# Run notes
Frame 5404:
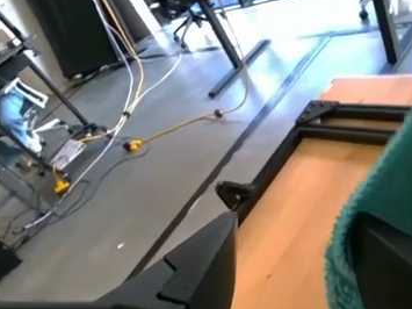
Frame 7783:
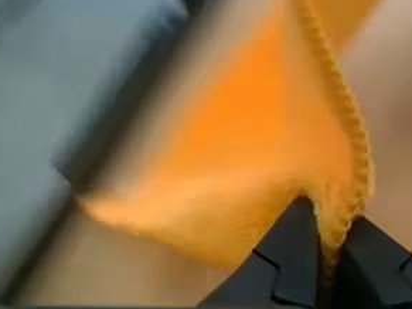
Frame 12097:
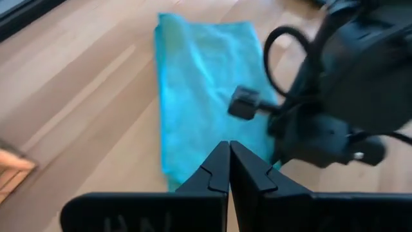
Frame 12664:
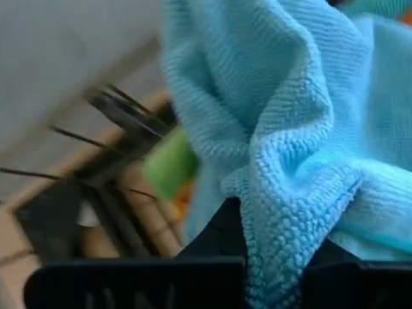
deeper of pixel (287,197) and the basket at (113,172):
The basket at (113,172).
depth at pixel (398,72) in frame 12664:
0.13 m.
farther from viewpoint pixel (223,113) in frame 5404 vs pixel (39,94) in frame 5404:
Pixel (39,94) in frame 5404.
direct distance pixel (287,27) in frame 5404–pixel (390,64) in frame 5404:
1.39 m.
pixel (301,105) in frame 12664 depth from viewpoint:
0.09 m.
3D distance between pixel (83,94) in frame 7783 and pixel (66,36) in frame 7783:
0.31 m.
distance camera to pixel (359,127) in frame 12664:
0.12 m.
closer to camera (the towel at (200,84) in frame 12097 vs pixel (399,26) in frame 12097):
Pixel (399,26) in frame 12097.
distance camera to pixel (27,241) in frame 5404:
2.97 m.
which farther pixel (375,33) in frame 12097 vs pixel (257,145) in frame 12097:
Pixel (257,145) in frame 12097.
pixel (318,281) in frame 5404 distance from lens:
0.44 m.
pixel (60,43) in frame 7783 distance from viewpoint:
1.78 m.
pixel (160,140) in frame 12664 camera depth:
0.22 m.
